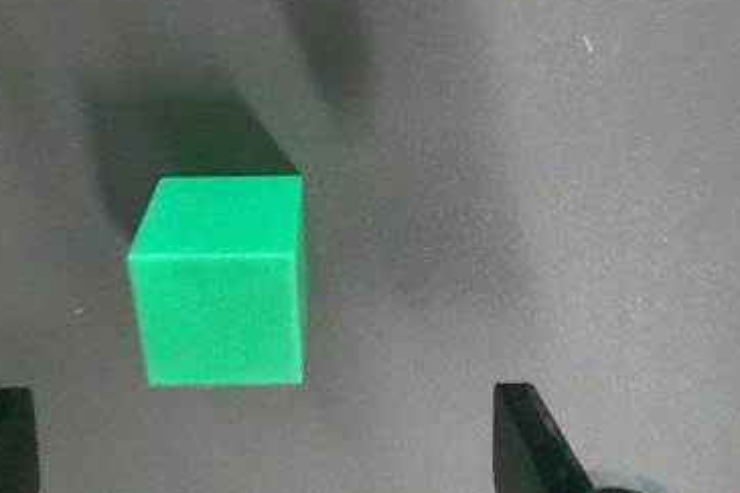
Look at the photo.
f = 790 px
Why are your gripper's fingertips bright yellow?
They aren't bright yellow; the visible fingertips are black.
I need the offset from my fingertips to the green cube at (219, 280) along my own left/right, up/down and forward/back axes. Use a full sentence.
In the end effector's own frame, reaching the green cube at (219, 280) takes a move of 1.0 centimeters left, 3.2 centimeters up and 0.5 centimeters forward.
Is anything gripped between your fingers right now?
No, nothing is gripped between my fingers.
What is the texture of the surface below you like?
Matte with fine speckles
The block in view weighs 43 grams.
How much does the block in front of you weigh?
The block weighs 43 grams.
